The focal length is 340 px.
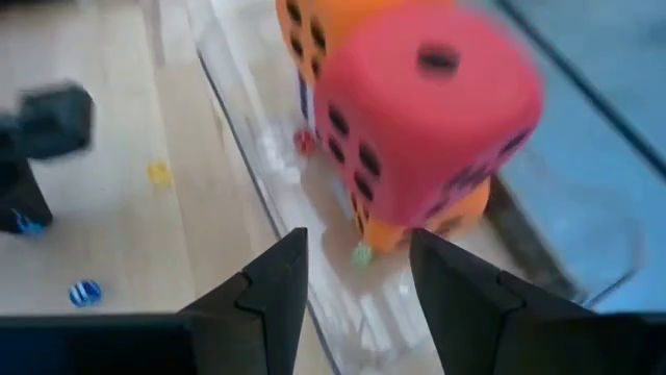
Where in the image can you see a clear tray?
(260,146)

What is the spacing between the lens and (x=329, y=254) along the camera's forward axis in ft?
0.874

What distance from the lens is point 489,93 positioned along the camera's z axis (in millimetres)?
130

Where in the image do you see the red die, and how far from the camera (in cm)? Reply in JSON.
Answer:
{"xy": [427, 99], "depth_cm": 12.7}

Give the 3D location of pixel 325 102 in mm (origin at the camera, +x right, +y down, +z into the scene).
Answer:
(-3, -40, 164)

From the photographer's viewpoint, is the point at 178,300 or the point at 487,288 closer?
the point at 487,288

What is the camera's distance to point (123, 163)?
30.0 centimetres

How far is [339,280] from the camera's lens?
25.8 cm

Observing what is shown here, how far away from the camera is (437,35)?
14.2cm

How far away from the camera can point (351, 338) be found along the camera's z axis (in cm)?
24.0

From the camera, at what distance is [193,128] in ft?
1.042

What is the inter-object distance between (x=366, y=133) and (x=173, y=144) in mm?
232

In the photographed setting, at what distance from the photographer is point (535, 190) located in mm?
288

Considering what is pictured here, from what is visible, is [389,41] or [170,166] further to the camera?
[170,166]

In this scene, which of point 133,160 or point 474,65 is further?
point 133,160

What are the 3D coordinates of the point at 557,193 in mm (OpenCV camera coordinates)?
(198, 7, 294)

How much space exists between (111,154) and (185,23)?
0.585 ft

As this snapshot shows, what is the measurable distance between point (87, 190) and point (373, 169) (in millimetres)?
264

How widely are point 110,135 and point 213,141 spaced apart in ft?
0.317
